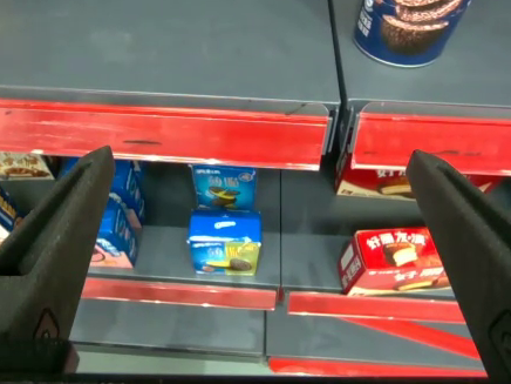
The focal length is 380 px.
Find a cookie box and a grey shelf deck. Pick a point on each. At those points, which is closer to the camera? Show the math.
Cookie box: pixel (223, 231), depth ≈ 51.6 cm
Grey shelf deck: pixel (203, 33), depth ≈ 30.9 cm
Compare the depths: 30.9 < 51.6
Closer: grey shelf deck
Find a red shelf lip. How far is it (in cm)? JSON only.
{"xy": [489, 147], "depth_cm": 28.0}
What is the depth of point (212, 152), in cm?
28.9
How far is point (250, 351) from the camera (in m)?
0.86
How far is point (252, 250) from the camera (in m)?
0.53
